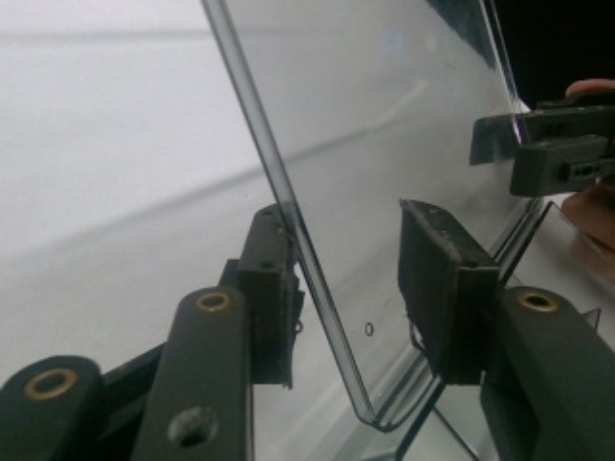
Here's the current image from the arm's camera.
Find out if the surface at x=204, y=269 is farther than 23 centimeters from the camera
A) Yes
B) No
B
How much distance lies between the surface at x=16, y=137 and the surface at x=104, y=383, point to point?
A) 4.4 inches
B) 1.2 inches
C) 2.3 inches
A
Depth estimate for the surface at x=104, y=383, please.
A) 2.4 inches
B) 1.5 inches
A
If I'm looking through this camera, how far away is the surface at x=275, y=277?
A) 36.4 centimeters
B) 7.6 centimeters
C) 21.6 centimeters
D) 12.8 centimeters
B
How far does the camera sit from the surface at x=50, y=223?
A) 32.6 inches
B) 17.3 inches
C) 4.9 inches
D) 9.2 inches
C
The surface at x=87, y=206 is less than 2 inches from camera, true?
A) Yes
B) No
B
